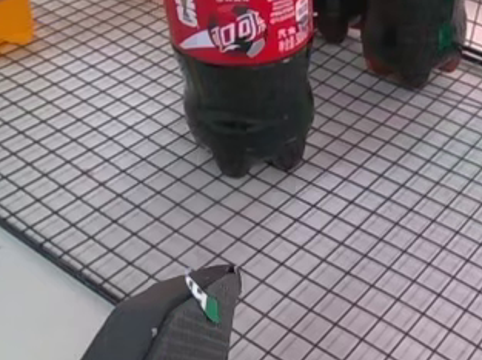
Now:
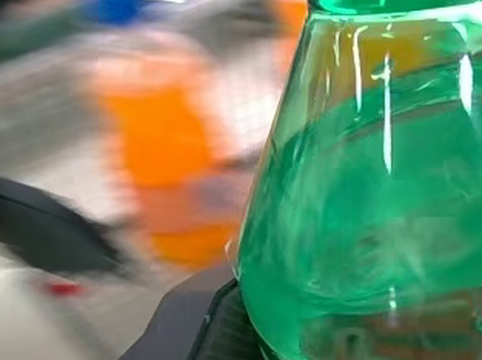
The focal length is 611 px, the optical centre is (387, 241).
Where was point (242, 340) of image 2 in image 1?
on the gripper
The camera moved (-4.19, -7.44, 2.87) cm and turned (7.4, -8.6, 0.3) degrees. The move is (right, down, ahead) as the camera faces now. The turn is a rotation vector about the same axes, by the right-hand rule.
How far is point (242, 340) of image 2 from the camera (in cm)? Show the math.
Match in image 1: it moves with the camera, so can't triangulate
Depth by eye ≈ 7.9 cm
